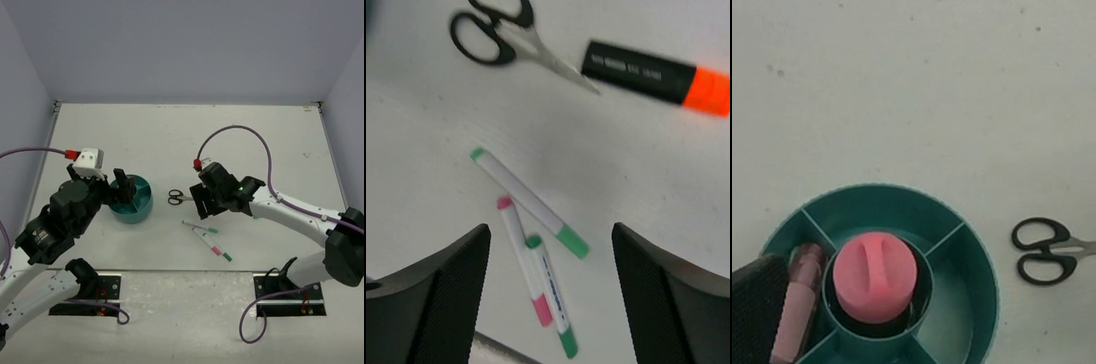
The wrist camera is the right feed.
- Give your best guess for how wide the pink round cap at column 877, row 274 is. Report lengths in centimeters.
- It measures about 4.1 centimeters.
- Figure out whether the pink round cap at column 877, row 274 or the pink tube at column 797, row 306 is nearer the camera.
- The pink round cap is nearer.
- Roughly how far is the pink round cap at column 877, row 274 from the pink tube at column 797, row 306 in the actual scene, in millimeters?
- The distance is about 84 millimeters.
